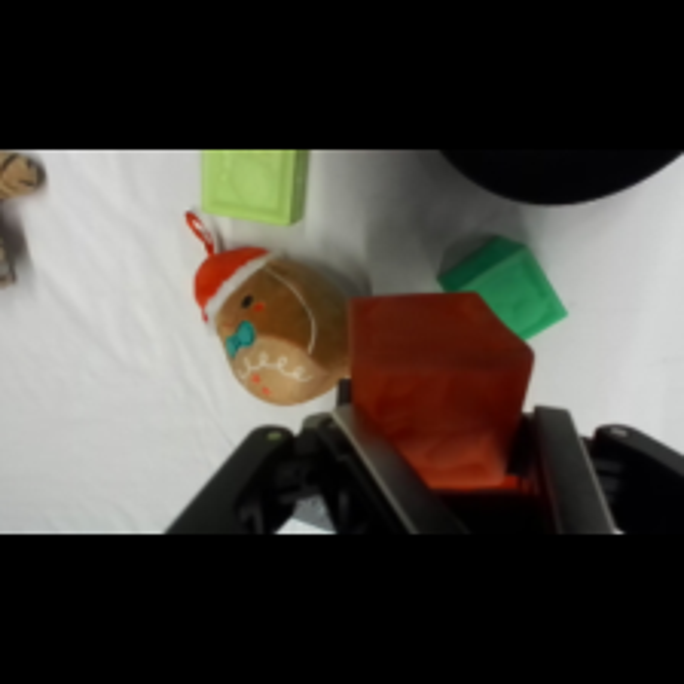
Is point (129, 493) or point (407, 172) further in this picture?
point (129, 493)

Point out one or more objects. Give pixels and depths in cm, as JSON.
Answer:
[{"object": "gingerbread-man ornament", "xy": [267, 328], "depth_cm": 22.2}, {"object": "green cube", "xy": [508, 285], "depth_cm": 23.3}, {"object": "lime cube", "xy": [254, 184], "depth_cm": 22.2}, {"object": "red cube", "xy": [441, 389], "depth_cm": 11.2}]

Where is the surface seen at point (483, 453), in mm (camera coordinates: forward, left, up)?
(122, -46, -35)

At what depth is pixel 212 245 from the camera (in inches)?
10.49

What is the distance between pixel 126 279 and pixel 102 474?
212 mm

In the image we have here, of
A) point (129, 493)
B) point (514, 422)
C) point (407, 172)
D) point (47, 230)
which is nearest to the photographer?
point (514, 422)

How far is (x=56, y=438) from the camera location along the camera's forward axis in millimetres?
362

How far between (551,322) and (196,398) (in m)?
0.29

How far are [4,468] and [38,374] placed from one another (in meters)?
0.13

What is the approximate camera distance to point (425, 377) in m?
0.11

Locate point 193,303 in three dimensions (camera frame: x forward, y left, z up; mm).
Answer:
(304, 123, 35)

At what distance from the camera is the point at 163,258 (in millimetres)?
292

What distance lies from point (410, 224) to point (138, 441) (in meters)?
0.32

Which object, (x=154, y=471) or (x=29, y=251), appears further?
(x=154, y=471)

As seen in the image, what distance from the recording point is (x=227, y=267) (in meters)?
0.25

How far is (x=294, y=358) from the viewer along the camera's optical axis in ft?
0.72

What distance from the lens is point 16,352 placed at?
12.99 inches

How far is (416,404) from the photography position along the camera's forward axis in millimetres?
115
